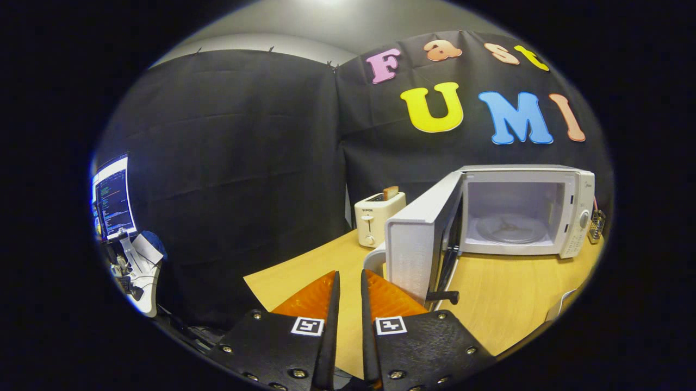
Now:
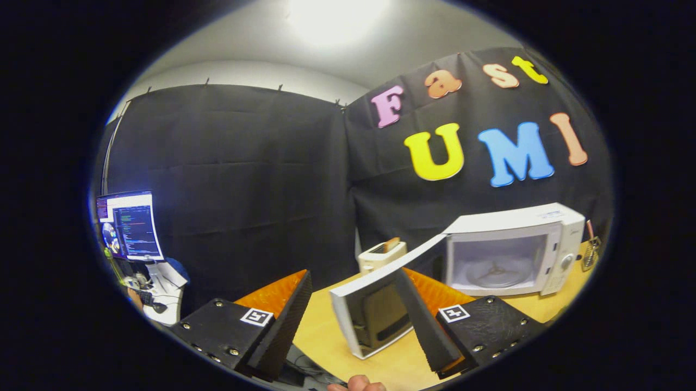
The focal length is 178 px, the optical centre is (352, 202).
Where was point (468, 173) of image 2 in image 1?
[467, 129]
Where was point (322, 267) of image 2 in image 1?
[310, 226]
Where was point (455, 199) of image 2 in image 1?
[454, 153]
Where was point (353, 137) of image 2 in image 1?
[344, 92]
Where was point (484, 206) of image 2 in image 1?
[485, 163]
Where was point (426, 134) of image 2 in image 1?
[424, 90]
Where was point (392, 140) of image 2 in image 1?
[387, 95]
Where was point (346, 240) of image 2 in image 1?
[335, 196]
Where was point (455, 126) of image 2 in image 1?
[455, 85]
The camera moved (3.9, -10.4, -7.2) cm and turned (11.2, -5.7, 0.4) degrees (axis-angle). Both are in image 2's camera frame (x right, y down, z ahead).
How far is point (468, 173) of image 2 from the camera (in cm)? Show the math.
In image 1: (467, 129)
Lens distortion: too large to triangulate
Depth ≈ 67.4 cm
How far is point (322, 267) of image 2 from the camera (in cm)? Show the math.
In image 1: (310, 226)
Lens distortion: too large to triangulate
Depth ≈ 99.1 cm
